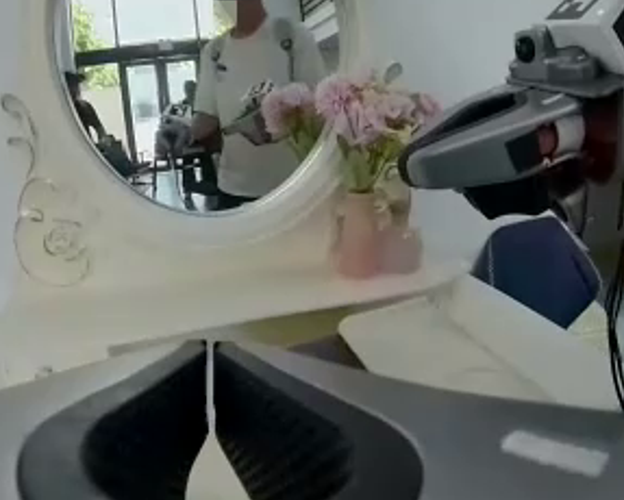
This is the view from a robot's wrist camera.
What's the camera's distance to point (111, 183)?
38.3 cm
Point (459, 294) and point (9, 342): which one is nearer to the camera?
point (9, 342)
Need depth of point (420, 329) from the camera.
43.5 cm
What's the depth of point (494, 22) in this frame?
59.8 cm
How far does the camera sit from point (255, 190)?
52.1 cm
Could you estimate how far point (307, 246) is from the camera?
54.2 cm
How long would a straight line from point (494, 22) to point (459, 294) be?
55.6 cm
